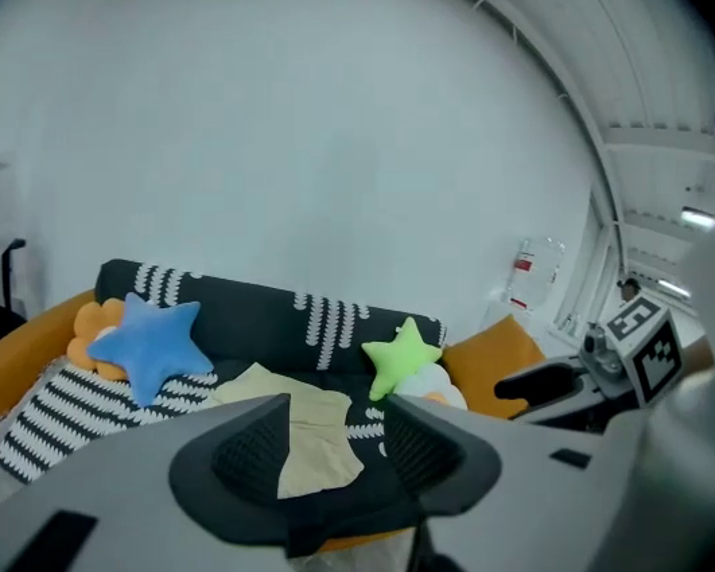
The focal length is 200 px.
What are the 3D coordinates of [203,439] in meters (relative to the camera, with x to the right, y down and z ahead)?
(-0.047, 0.049, 0.043)

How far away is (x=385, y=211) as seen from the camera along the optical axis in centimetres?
77.2

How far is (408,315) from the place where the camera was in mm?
914

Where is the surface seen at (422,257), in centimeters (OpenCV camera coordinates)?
(28.5, -12.5, 88.4)

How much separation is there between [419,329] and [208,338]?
868 millimetres

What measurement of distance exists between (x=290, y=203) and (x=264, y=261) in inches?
8.83

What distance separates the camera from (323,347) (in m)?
0.74

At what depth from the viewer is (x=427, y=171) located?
77.7 cm

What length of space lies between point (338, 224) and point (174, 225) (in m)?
0.59

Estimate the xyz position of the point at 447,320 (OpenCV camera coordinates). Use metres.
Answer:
(0.488, 0.184, 1.052)

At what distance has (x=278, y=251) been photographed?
0.69 m

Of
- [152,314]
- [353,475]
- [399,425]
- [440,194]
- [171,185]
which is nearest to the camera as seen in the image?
[399,425]

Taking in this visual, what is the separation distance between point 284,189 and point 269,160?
0.364 feet

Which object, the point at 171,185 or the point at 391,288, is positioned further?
the point at 391,288

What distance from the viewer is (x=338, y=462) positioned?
386 millimetres

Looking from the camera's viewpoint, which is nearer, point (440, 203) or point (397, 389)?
point (397, 389)

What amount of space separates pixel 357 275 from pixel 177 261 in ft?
2.26

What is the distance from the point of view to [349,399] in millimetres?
624

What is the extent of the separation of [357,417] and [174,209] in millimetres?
933

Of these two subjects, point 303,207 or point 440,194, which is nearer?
point 303,207

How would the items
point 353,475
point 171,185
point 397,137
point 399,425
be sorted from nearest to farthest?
point 399,425 → point 353,475 → point 171,185 → point 397,137

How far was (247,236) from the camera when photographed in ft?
2.08

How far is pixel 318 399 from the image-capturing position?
1.907ft
